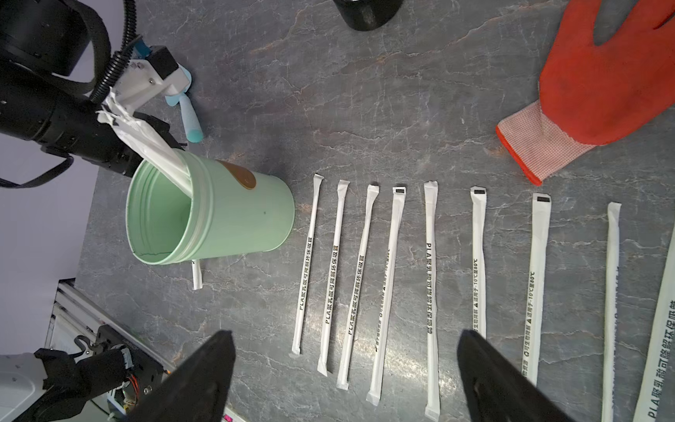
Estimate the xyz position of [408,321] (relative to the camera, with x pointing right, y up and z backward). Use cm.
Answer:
(8.0, -11.5, -30.0)

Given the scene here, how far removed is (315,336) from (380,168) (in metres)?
0.218

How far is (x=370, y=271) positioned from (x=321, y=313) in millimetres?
87

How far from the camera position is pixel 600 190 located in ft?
0.766

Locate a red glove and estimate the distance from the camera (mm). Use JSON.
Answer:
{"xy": [614, 76], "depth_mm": 222}

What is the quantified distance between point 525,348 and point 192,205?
0.330 metres

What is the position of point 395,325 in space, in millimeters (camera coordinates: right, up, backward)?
(68, -121, -305)

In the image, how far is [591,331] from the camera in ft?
0.762

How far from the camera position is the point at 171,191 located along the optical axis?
302mm

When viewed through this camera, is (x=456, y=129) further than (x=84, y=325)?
No

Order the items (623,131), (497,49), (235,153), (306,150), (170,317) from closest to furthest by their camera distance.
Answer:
(623,131) → (497,49) → (306,150) → (235,153) → (170,317)

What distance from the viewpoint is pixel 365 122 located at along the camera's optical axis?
0.335 meters

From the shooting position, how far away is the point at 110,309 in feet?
1.812

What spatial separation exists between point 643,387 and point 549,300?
0.271 feet

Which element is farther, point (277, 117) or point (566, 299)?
point (277, 117)

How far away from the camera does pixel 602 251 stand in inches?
9.09

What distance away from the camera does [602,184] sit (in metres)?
0.233

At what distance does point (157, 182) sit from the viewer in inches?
11.42
